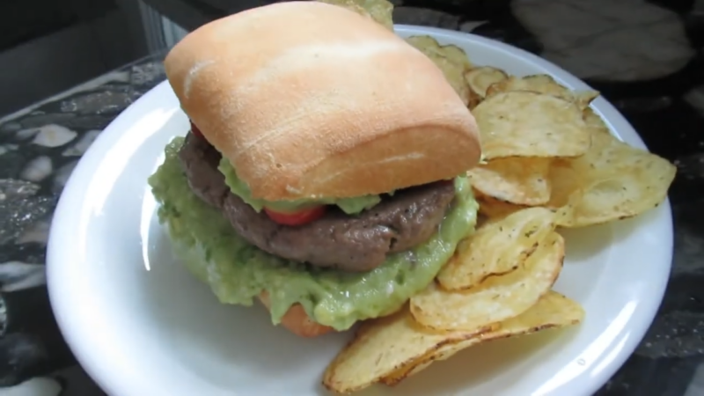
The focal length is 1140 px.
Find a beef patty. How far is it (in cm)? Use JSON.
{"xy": [329, 229], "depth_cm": 40.7}
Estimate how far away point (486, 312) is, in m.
0.397
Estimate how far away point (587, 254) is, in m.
0.444
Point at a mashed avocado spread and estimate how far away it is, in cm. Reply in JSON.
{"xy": [297, 278], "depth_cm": 41.1}
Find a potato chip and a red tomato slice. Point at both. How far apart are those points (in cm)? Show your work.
Potato chip: pixel (511, 327), depth ≈ 39.5 cm
Red tomato slice: pixel (297, 216), depth ≈ 40.6 cm
Offset in the image plane ≈ 8.4 cm
Depth offset = 40.6 - 39.5 = 1.1 cm
Straight-line distance = √(offset in the image plane² + depth offset²) = √(8.4² + 1.1²) = 8.5 cm
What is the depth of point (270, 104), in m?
0.394
